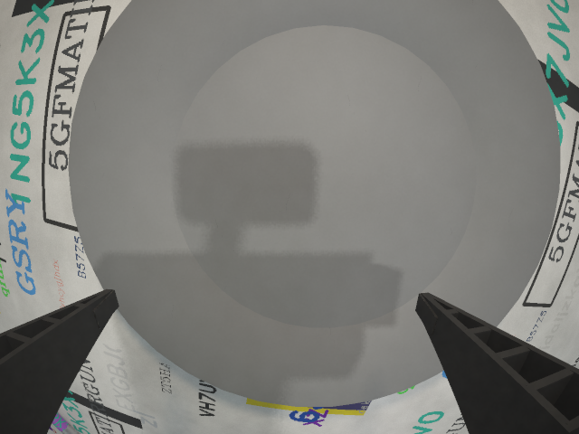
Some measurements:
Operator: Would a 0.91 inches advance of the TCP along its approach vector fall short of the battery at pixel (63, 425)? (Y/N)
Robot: Y
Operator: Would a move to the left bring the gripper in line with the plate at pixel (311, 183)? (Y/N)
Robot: N
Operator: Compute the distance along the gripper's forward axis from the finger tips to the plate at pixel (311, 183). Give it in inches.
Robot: The plate at pixel (311, 183): 1.8 inches.
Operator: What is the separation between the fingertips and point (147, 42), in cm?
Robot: 11.5 centimeters.
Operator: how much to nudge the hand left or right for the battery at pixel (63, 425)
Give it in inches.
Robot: About 8.7 inches left.
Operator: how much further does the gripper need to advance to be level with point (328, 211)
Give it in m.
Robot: Point (328, 211) is 0.046 meters ahead.
